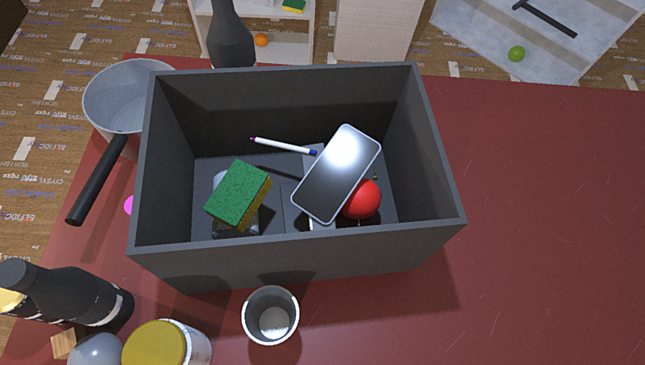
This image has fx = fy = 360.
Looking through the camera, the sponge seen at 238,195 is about 52.7 cm away.
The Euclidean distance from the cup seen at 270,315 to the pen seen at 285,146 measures 26.9 cm.
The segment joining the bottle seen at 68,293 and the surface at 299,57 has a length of 163.2 cm.
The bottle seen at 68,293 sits 41.3 cm from the camera.
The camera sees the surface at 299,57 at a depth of 184.4 cm.
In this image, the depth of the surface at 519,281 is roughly 61.7 cm.
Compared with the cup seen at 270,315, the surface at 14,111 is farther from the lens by 103.9 cm.
